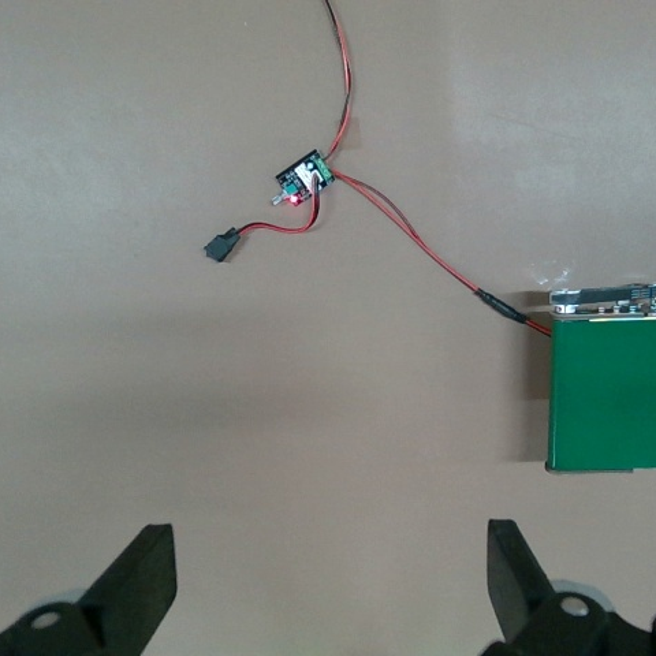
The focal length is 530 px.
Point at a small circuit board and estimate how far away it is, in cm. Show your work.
Position in the image: (298, 181)
Edge pixels: (272, 200), (325, 164)
Apparent size = √((325 − 272)² + (200 − 164)²) = 64 px
Actual size ≈ 6.4 cm
Distance from the camera = focal length × actual size ÷ apparent size = 530 × 6.4 ÷ 64 = 53.0 cm
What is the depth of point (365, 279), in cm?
54.9
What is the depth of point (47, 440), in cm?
59.5
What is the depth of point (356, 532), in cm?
61.0
